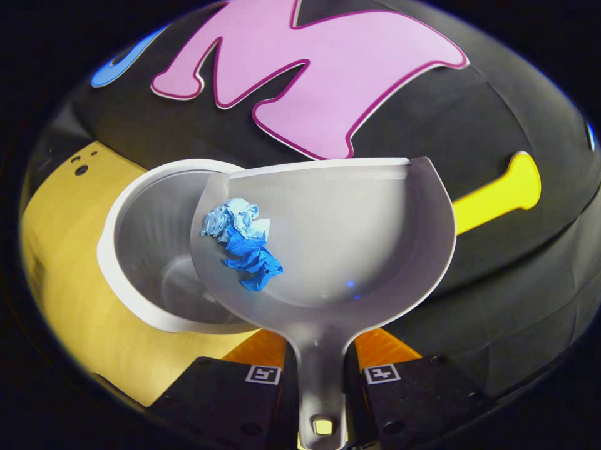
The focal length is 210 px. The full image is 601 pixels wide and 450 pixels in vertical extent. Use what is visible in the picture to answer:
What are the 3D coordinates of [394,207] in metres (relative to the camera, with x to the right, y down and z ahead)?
(0.076, -0.017, 0.151)

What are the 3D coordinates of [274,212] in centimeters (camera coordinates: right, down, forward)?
(-2.2, -1.2, 16.8)

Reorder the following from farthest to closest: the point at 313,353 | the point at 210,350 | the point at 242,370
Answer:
the point at 210,350, the point at 313,353, the point at 242,370

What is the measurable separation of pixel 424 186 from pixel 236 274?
17.7 centimetres

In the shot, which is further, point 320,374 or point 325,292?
point 325,292

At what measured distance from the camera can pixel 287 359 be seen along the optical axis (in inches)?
3.07

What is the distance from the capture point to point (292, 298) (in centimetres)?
14.4

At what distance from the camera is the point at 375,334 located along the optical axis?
0.095 metres

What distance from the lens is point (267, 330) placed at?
10.4 centimetres

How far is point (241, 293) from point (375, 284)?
10.0 centimetres

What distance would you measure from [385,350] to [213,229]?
155 mm

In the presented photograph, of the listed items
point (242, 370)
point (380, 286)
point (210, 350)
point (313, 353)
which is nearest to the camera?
point (242, 370)

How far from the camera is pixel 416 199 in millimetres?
147

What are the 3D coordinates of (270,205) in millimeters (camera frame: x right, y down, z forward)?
(-26, -19, 170)

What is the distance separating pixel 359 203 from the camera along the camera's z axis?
15.7cm

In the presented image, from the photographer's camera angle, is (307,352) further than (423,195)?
No

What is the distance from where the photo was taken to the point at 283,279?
0.151m

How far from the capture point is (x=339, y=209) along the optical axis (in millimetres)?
159

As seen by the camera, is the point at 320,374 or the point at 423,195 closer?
the point at 320,374

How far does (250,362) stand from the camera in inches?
2.94

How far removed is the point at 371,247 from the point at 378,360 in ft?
0.320

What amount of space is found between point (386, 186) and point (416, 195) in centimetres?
2.7
